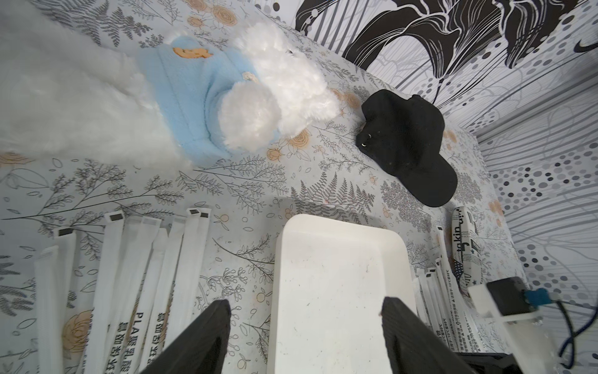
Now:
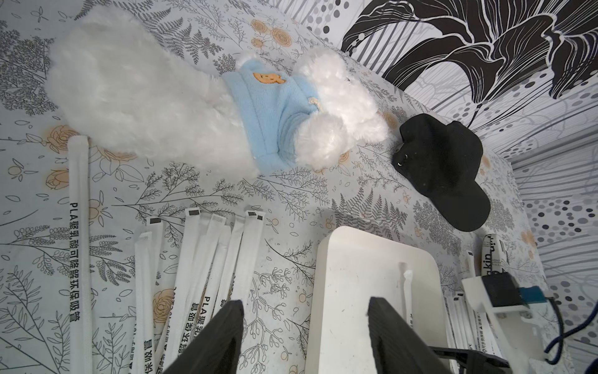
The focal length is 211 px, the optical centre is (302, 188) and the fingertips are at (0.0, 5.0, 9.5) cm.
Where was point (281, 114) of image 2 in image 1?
[206, 92]
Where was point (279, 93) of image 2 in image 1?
[203, 67]
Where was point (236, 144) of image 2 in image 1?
[150, 129]
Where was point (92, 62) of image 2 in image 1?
out of view
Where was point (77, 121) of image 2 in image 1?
out of view
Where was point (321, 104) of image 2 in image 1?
[259, 79]
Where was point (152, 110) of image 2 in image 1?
out of view
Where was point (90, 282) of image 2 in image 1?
out of view
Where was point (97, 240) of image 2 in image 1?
out of view
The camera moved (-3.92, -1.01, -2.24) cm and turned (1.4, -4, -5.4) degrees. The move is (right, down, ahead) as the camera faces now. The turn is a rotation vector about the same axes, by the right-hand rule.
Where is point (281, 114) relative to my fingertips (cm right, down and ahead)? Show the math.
Match in image 1: (206, 92)
Lens distortion: small
Without the rotation = (206, 92) rotated by (-1.4, 4, 5.4) degrees = (233, 93)
Shift in x = 233 - 281 = -48 px
Pixels from centre = 233 - 302 = -69 px
Depth = (focal length · move right - pixels from centre · move ahead) / shift = (211 · (-3.92) - (-69) · (-2.24)) / (-48) = (-827.12 - 154.56) / (-48) = -981.68 / (-48) = 20.5 cm
Right of the camera ≈ -2.0 cm
Down from the camera ≈ -6.7 cm
From the fingertips = (right, down, depth) - fingertips = (-2.0, -6.7, 20.5) - (0.0, 5.0, 9.5) = (-2.0, -11.7, 11.0) cm
Between the fingers? no
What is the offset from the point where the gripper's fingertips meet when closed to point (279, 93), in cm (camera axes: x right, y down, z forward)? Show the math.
Match in image 1: (203, 67)
Lens distortion: small
Without the rotation = (203, 67) rotated by (-1.4, 4, 5.4) degrees = (233, 69)
Shift in x = 233 - 279 = -46 px
Pixels from centre = 233 - 302 = -69 px
Depth = (focal length · move right - pixels from centre · move ahead) / shift = (211 · (-3.92) - (-69) · (-2.24)) / (-46) = (-827.12 - 154.56) / (-46) = -981.68 / (-46) = 21.3 cm
Right of the camera ≈ -2.3 cm
Down from the camera ≈ -9.0 cm
From the fingertips = (right, down, depth) - fingertips = (-2.3, -9.0, 21.3) - (0.0, 5.0, 9.5) = (-2.3, -14.0, 11.8) cm
Between the fingers? no
